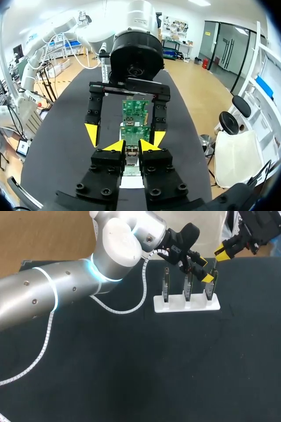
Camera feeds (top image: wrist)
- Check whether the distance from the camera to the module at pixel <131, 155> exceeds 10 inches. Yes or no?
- no
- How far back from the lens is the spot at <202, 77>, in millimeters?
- roughly 2711 millimeters
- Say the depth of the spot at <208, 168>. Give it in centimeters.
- roughly 24.1 centimeters
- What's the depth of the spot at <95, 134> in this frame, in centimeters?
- roughly 13.9 centimeters
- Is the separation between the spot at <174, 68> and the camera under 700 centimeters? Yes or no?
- yes
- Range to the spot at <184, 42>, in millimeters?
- roughly 3298 millimeters
